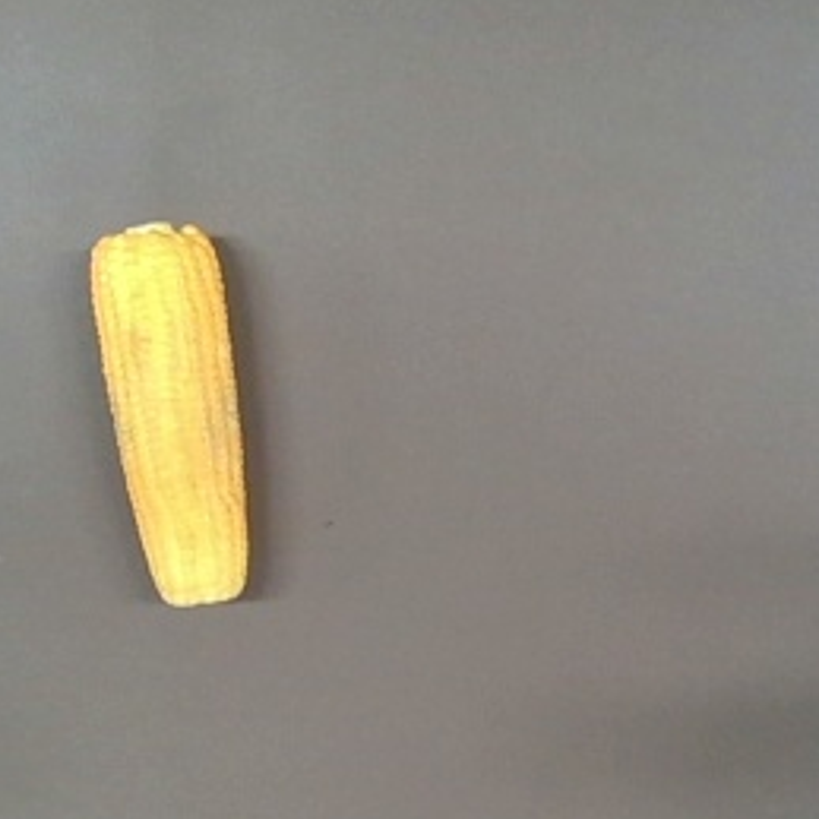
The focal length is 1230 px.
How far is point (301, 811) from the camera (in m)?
0.56
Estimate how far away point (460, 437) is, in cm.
53.2
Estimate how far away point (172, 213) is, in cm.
51.1
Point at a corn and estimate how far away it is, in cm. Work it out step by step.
Pixel: (159, 289)
Edge pixels: (149, 225), (196, 601)
Span in pixels = sqrt((196 - 149)^2 + (601 - 225)^2) = 379 px
Real span ≈ 15.2 cm
Depth = focal length * real span / span in pixels = 1230 * 15.2 / 379 = 49.3 cm
